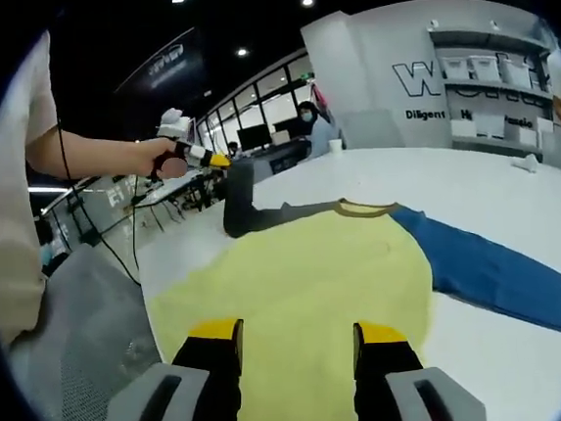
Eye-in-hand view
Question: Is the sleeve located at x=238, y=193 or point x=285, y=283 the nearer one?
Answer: point x=285, y=283

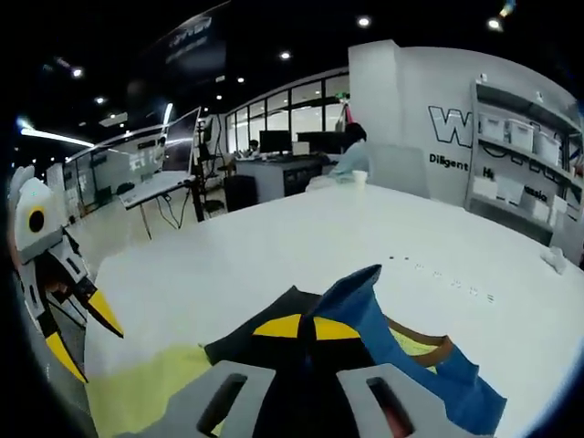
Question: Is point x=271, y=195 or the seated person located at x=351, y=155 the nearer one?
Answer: seated person located at x=351, y=155

